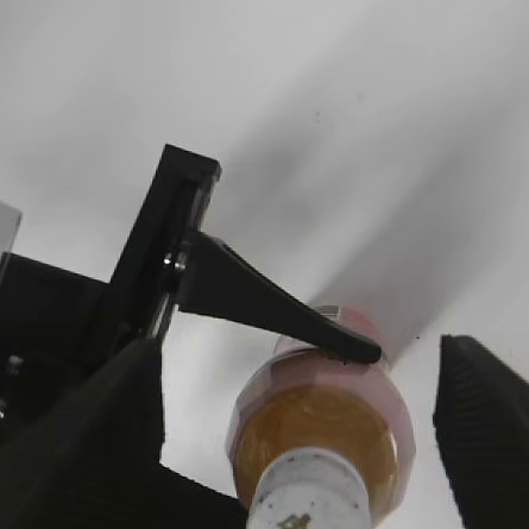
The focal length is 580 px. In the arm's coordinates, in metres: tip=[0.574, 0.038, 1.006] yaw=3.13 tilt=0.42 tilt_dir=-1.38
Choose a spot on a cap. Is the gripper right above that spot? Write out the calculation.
Cap: pixel (310, 520)
Spot straight below the gripper: (319, 330)
Error right in the image ≈ -0.001 m
Error up in the image ≈ -0.042 m
Image right, in the arm's axes = (cos(yaw), sin(yaw)) = (cos(3.13), sin(3.13)) = (-1.000, 0.012)
Image up, in the arm's axes = (-sin(yaw), cos(yaw)) = (-0.012, -1.000)
Move = error right * image right + error up * image up = -0.001 * (-1.000, 0.012) + (-0.042) * (-0.012, -1.000) = (0.002, 0.042) m
New position = tip + move = (0.574, 0.038) + (0.002, 0.042) = (0.576, 0.080) m
Distance to move = sqrt(0.002^2 + 0.042^2) = 0.042 m
Lined up (within 0.02 m)? 0.042 >= 0.02, so no
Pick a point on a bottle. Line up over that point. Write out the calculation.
Bottle: pixel (322, 426)
Spot straight below the gripper: (319, 330)
Error right in the image ≈ 0.002 m
Error up in the image ≈ -0.027 m
Image right, in the arm's axes = (cos(yaw), sin(yaw)) = (cos(3.13), sin(3.13)) = (-1.000, 0.012)
Image up, in the arm's axes = (-sin(yaw), cos(yaw)) = (-0.012, -1.000)
Move = error right * image right + error up * image up = 0.002 * (-1.000, 0.012) + (-0.027) * (-0.012, -1.000) = (-0.002, 0.027) m
New position = tip + move = (0.574, 0.038) + (-0.002, 0.027) = (0.572, 0.065) m
Distance to move = sqrt((-0.002)^2 + 0.027^2) = 0.027 m
Lined up already (within 0.02 m)? 0.027 >= 0.02, so no
